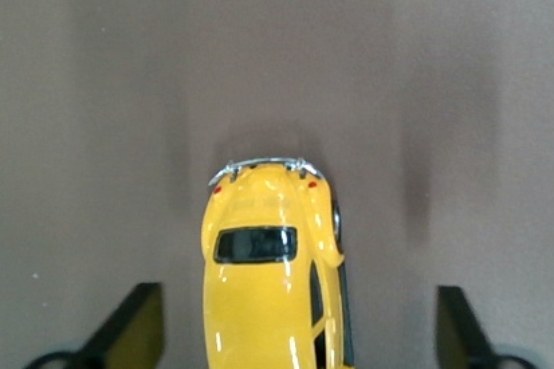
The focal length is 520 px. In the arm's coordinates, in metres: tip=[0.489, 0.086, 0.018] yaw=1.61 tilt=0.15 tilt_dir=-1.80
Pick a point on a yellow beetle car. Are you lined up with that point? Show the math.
Yellow beetle car: at (277, 318)
Where the gripper would land: (304, 302)
Offset right in the image ≈ -0.006 m
Offset up in the image ≈ 0.000 m
Image right, in the arm's axes = (cos(yaw), sin(yaw)) = (cos(1.61), sin(1.61)) = (-0.039, 0.999)
Image up, in the arm's axes = (-sin(yaw), cos(yaw)) = (-0.999, -0.039)
Move = offset right * image right + offset up * image up = -0.006 * (-0.039, 0.999) + 0.000 * (-0.999, -0.039) = (0.000, -0.006) m
Goal = tip + move = (0.489, 0.086) + (0.000, -0.006) = (0.489, 0.080) m
Length of the move = sqrt(0.000^2 + (-0.006)^2) = 0.006 m
Lined up (within 0.02 m)? 0.006 < 0.02, so yes
